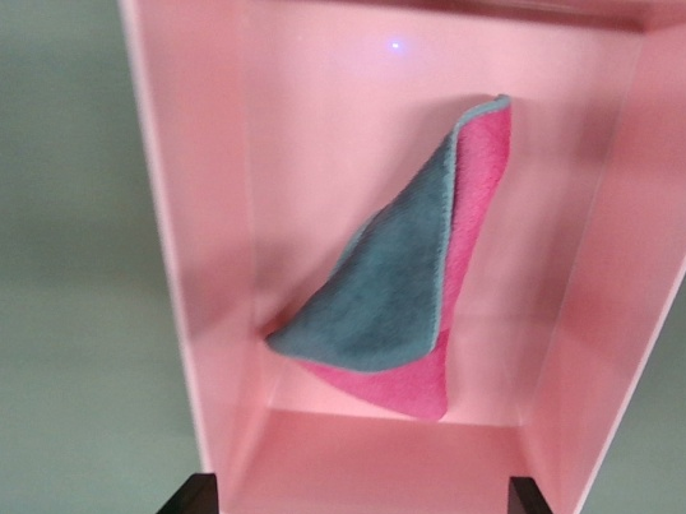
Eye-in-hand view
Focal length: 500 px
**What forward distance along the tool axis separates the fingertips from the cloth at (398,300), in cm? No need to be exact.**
approx. 16cm

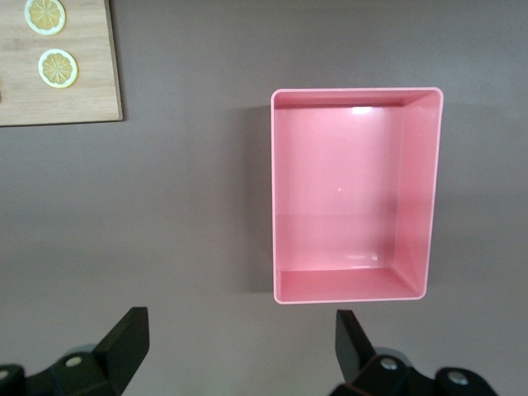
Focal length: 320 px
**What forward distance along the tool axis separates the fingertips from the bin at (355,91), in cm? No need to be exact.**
approx. 31cm

